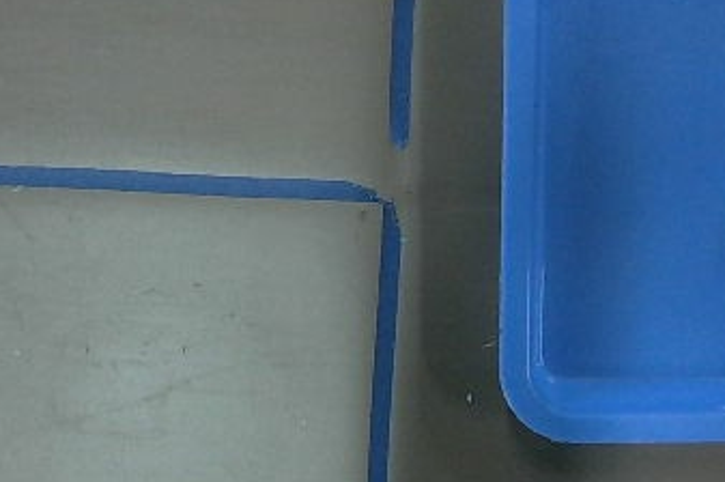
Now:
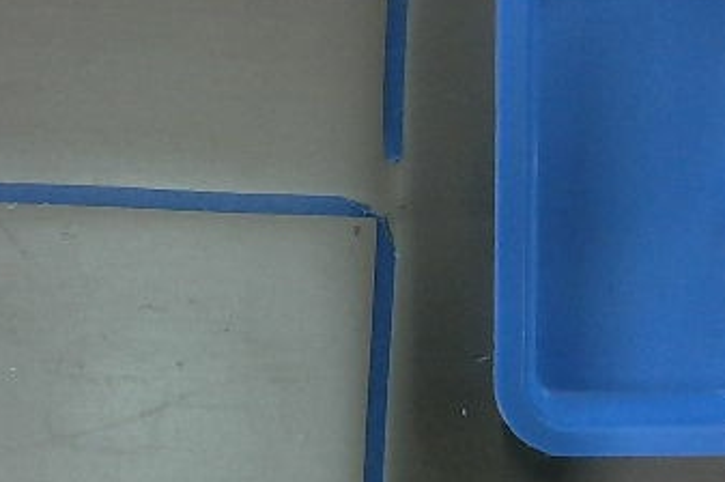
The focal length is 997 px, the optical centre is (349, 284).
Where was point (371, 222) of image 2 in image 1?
[377, 207]
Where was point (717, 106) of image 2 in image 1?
out of view
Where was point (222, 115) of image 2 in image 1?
[228, 98]
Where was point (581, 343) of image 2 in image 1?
[587, 329]
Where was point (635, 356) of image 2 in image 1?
[641, 342]
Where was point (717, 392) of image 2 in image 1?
[723, 379]
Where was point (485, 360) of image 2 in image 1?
[490, 346]
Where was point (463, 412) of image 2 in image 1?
[468, 397]
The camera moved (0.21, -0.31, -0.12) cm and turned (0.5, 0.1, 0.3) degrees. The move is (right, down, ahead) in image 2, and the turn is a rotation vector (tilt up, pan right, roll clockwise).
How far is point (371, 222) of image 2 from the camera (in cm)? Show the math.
Same point in image 1: (377, 207)
Lens distortion: small
Without the rotation = (377, 207) rotated by (-0.5, -0.1, -0.3) degrees = (375, 216)
Shift in y = 216 - 222 = -6 px, too small to triangulate
Estimated depth ≈ 49.7 cm
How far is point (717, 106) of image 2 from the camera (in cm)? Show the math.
Same point in image 1: out of view, so can't triangulate
Estimated depth ≈ 48.9 cm
